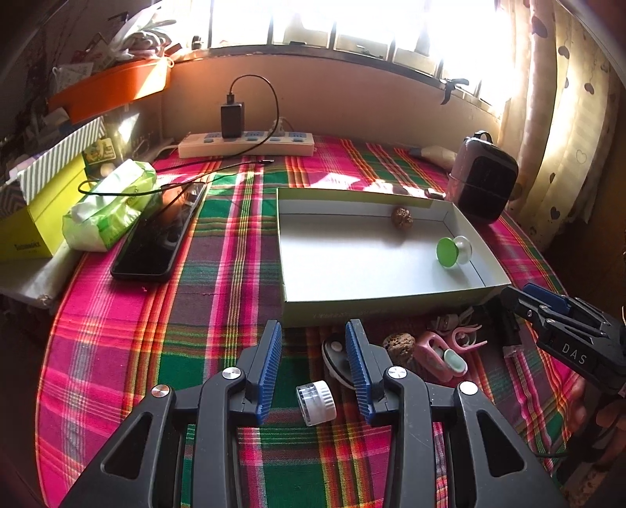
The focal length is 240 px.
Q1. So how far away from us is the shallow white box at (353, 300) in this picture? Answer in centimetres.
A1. 15.9

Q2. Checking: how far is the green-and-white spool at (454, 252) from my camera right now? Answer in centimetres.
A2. 23.3

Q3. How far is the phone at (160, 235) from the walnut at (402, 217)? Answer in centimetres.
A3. 26.9

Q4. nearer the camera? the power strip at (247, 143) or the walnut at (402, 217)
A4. walnut

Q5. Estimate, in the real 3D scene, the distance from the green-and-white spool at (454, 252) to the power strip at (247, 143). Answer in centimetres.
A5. 36.1

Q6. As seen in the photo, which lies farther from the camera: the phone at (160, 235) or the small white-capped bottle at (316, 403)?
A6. phone

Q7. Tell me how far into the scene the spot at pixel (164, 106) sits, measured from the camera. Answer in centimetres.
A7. 39.3

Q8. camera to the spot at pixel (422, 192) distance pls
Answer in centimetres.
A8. 37.7

